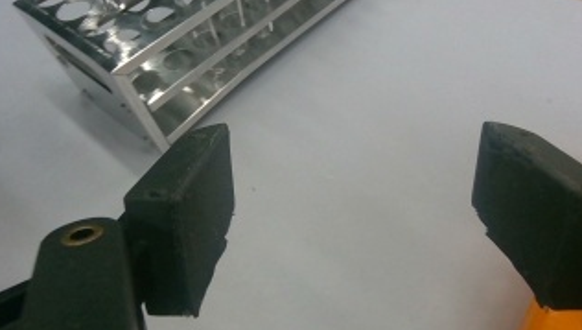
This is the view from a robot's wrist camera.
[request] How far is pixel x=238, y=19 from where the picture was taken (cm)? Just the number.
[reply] 25.4
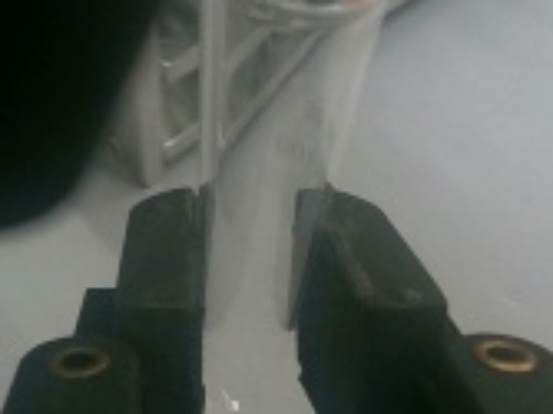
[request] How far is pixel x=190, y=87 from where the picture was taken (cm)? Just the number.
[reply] 20.0
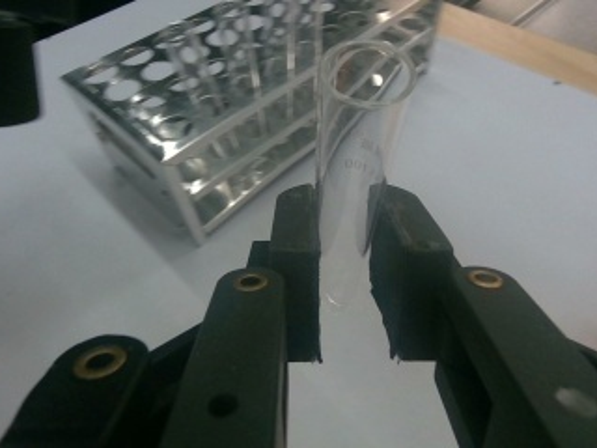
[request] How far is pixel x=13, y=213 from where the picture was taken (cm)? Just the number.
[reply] 27.1
